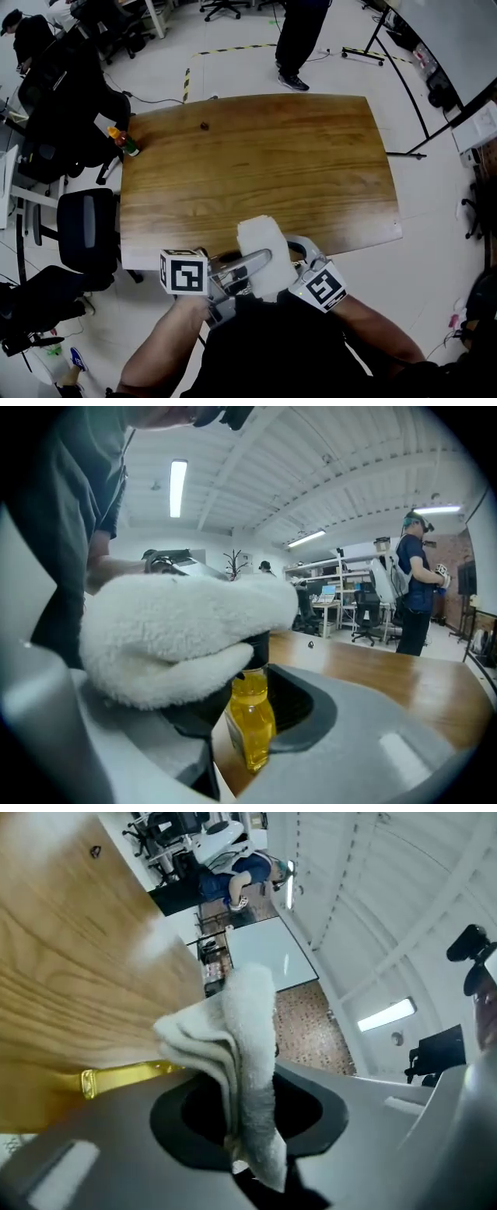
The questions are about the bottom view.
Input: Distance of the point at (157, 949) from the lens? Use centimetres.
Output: 39.8 centimetres, roughly.
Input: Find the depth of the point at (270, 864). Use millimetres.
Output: Looks like 815 millimetres.
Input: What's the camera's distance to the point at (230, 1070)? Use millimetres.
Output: 80 millimetres, roughly.
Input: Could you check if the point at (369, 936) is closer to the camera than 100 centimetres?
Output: no
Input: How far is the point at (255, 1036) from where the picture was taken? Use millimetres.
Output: 77 millimetres, roughly.
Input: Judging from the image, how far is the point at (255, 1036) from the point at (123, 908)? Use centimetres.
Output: About 45.6 centimetres, straight-line.
